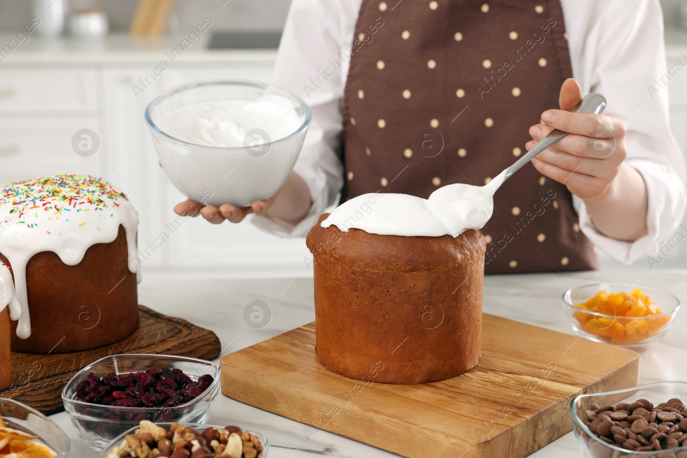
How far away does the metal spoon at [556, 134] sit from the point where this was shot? about 989 mm
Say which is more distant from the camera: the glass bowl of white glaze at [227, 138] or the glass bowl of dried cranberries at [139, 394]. the glass bowl of white glaze
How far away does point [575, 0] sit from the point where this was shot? about 1242 mm
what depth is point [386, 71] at about 1308 mm
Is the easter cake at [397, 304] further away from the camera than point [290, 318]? no
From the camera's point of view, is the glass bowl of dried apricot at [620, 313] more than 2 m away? no
